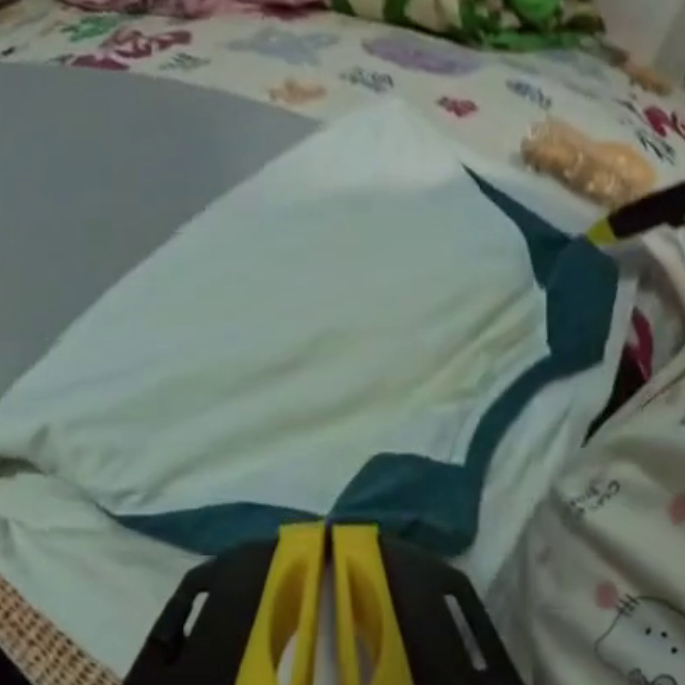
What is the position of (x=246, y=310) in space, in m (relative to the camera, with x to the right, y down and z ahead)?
(-0.061, -0.022, 0.310)

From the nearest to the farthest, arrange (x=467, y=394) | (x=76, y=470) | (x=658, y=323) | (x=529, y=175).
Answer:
(x=76, y=470), (x=467, y=394), (x=658, y=323), (x=529, y=175)

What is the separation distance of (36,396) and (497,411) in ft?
0.944

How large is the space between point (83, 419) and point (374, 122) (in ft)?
1.278

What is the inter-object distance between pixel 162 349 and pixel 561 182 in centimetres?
44.8

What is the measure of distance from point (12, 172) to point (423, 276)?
0.406m

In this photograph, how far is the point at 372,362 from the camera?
29.1 cm

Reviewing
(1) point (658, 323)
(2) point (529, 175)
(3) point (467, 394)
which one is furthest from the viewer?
(2) point (529, 175)

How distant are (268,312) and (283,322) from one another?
0.013 m

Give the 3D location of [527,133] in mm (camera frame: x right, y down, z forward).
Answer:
(212, -259, 533)

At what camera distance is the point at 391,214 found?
382 mm

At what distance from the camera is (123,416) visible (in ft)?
0.837

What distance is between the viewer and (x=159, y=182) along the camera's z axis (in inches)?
15.33

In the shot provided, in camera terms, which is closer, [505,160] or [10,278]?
[10,278]

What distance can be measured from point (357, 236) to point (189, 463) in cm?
20.9

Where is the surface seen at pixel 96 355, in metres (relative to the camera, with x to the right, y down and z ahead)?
(-0.154, 0.000, 0.279)

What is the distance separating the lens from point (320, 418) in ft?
0.873

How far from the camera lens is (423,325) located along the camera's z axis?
0.314m

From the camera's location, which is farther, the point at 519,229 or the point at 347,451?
the point at 519,229

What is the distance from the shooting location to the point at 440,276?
0.344 m

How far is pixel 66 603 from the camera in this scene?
196 mm

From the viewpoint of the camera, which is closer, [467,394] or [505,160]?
[467,394]

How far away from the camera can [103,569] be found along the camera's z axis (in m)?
0.209
